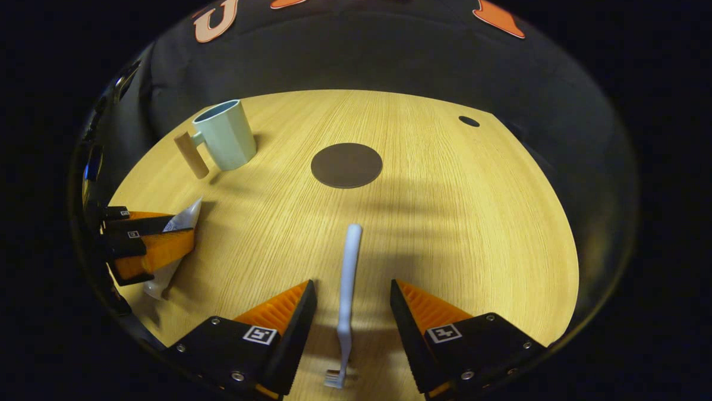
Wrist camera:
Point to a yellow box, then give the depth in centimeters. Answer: no yellow box visible
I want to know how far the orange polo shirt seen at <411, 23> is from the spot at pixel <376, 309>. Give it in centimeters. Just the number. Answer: not found
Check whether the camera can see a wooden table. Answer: yes
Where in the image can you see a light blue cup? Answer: <229, 137>
